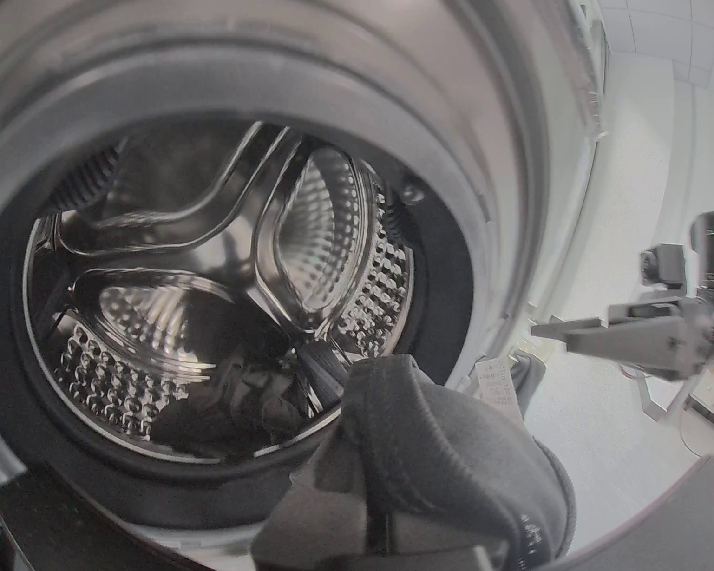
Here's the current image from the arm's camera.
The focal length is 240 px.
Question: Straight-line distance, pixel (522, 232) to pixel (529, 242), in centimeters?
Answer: 2.0 cm

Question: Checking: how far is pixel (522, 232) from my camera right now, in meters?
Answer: Somewhere near 0.149 m.

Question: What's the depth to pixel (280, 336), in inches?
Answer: Around 17.3 in.

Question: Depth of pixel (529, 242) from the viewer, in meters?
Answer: Its depth is about 0.161 m.

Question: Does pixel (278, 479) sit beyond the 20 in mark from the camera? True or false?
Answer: false

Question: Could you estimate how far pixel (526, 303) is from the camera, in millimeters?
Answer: Somewhere near 212 mm.

